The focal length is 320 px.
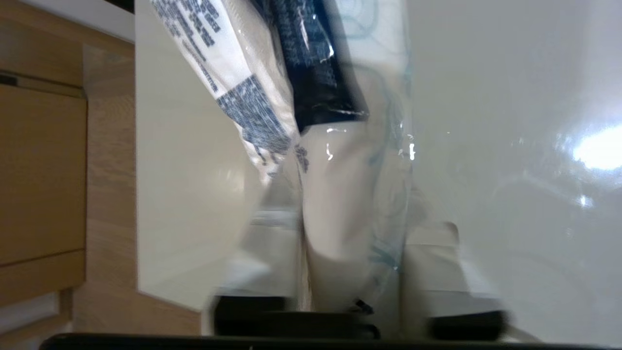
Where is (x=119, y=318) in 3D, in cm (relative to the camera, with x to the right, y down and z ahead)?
(-82.4, 59.5, 134.6)

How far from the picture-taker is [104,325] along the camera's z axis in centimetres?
138.7

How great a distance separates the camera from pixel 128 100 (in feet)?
4.297

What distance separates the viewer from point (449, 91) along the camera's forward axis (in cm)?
20.0

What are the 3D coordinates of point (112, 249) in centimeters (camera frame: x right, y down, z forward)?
(-85.6, 30.2, 135.5)

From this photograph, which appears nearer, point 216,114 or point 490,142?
point 490,142

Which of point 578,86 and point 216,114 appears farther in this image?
point 216,114

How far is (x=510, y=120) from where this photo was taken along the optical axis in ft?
0.613

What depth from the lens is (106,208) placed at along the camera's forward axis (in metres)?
1.370

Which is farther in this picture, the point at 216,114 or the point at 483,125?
the point at 216,114

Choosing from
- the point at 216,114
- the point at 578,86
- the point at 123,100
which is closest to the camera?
the point at 578,86

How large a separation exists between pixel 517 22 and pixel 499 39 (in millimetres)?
12

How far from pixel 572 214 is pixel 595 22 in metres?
0.104

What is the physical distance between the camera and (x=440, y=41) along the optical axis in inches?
7.94

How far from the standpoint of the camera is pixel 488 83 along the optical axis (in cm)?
19.1

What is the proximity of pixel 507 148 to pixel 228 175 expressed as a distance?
8.27 inches

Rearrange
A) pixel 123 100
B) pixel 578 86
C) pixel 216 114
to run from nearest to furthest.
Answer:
pixel 578 86
pixel 216 114
pixel 123 100

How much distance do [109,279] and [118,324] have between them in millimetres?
195

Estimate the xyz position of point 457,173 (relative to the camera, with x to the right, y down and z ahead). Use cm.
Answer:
(9.3, -0.4, 20.0)

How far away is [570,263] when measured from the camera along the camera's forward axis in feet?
0.579

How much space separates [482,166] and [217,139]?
0.211 metres

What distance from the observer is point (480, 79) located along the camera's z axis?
0.633ft

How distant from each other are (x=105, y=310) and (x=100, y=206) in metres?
0.457
